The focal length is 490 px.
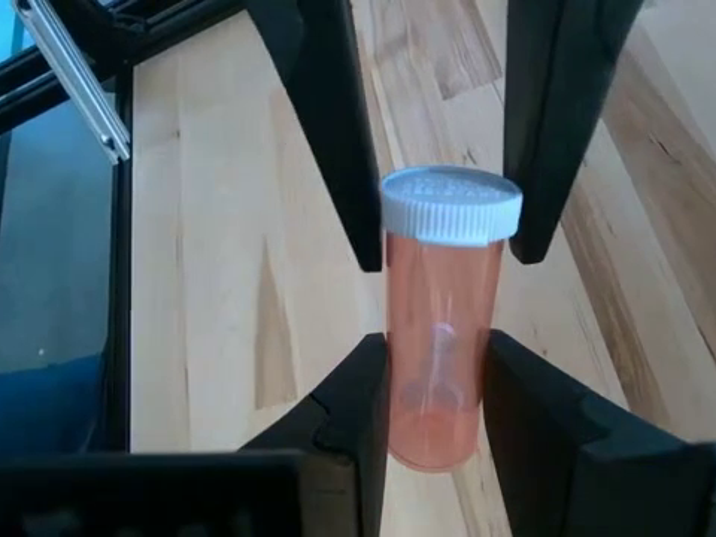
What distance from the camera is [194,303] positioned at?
0.358 meters

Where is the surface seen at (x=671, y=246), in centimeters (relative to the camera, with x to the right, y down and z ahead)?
(16.7, -1.2, 24.5)

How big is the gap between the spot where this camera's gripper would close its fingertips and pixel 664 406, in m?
0.183

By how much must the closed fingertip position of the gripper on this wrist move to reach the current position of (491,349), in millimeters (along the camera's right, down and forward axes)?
(9, -2, -13)

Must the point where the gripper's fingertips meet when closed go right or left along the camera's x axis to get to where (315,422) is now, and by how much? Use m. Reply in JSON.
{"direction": "left", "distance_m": 0.024}

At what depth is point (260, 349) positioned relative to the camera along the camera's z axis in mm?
325

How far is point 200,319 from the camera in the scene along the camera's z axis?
13.83 inches

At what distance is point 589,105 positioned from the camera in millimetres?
76

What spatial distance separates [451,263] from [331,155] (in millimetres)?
30

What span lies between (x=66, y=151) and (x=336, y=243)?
196.9 centimetres

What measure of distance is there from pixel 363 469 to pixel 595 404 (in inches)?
1.38

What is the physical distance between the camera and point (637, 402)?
0.230 metres

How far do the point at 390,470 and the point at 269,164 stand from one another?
9.19 inches

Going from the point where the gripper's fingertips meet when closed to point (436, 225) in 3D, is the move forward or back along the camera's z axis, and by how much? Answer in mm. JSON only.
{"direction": "back", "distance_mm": 27}

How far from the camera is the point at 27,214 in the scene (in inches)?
75.84

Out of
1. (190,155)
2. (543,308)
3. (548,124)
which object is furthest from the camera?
(190,155)

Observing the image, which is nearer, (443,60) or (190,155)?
(443,60)

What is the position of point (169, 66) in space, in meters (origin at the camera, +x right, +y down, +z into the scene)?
(-0.174, -0.187, 0.457)

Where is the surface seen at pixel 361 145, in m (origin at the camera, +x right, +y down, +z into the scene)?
(0.001, -0.023, 0.090)

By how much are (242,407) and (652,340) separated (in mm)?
244

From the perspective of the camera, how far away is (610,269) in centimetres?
25.3

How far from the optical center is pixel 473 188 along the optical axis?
0.088 meters

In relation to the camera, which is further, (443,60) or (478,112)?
(443,60)

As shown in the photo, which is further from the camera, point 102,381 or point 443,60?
point 102,381

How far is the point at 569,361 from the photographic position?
0.815 feet

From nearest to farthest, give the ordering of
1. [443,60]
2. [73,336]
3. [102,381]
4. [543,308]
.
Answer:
[543,308]
[443,60]
[102,381]
[73,336]

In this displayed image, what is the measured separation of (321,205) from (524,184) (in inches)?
10.24
